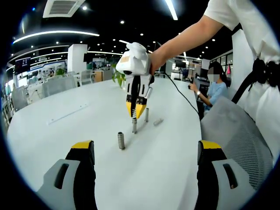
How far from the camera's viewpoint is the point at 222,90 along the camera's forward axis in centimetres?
77.6

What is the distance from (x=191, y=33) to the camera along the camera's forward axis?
0.20 m

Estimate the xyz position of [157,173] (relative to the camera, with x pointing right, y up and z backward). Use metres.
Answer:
(0.030, -0.163, -0.166)

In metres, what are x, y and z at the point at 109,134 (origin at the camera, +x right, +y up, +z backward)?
(-0.116, -0.106, -0.278)

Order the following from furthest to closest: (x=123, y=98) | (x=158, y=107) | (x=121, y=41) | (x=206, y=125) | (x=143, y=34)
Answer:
(x=121, y=41), (x=143, y=34), (x=123, y=98), (x=158, y=107), (x=206, y=125)

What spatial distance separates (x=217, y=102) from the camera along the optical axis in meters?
0.31

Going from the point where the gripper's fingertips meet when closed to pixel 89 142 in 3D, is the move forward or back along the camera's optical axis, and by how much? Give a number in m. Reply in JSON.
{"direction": "back", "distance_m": 0.032}

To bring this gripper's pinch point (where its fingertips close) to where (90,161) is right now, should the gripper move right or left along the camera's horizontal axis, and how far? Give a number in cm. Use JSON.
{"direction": "left", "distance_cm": 5.2}

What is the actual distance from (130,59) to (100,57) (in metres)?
6.97

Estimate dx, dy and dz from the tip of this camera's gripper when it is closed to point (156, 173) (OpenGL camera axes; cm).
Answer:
(2.3, -10.3, -5.1)

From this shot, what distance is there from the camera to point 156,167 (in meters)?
0.18

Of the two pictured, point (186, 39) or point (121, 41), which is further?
point (121, 41)

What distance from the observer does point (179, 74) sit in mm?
4343

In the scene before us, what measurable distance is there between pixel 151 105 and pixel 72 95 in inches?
25.10

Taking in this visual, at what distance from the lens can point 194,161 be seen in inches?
7.49

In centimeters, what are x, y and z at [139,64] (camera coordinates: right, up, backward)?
(-1.1, 8.7, -19.7)

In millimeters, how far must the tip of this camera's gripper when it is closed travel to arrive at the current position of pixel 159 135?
195

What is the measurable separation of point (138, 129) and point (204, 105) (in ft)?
3.49

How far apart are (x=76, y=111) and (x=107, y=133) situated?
0.26 meters

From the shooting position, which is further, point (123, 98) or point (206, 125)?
point (123, 98)

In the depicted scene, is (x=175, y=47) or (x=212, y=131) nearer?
(x=175, y=47)

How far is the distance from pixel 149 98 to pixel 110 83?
0.63 m

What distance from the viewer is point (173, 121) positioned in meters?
0.38

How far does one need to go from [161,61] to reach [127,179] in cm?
31.7

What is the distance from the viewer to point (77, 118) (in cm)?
33.6

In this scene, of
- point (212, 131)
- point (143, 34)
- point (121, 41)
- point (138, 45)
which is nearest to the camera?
point (138, 45)

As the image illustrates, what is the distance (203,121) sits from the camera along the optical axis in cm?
36.5
